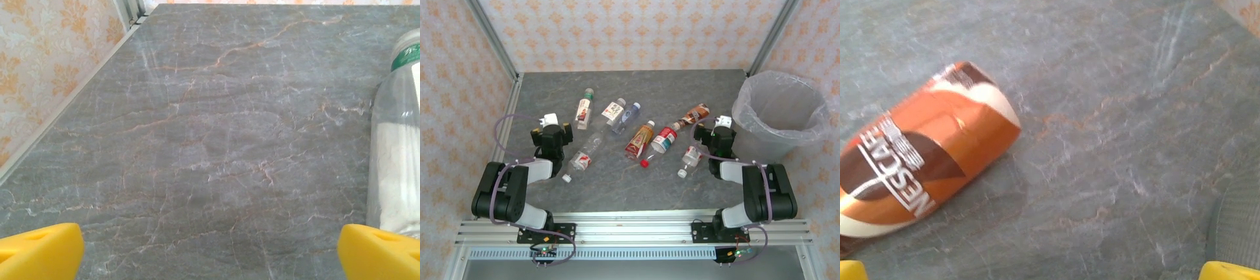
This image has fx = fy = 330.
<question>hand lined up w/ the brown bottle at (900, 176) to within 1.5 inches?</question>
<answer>no</answer>
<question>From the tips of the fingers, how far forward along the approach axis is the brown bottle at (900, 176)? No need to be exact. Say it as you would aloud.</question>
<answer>three inches</answer>
